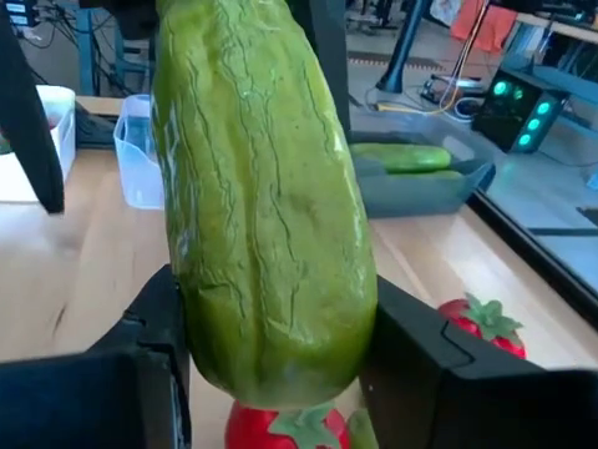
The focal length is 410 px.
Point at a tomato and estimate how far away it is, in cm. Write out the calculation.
Pixel: (259, 429)
Edge pixels: (227, 425), (345, 425)
Apparent size = 345 - 227 = 118 px
Actual size ≈ 6.4 cm
Distance = focal length · actual size / apparent size = 410 · 6.4 / 118 = 22.2 cm
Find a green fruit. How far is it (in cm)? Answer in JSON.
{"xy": [404, 157], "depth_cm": 48.5}
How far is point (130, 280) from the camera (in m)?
0.359
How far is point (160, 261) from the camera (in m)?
0.383
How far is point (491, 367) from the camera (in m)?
0.062
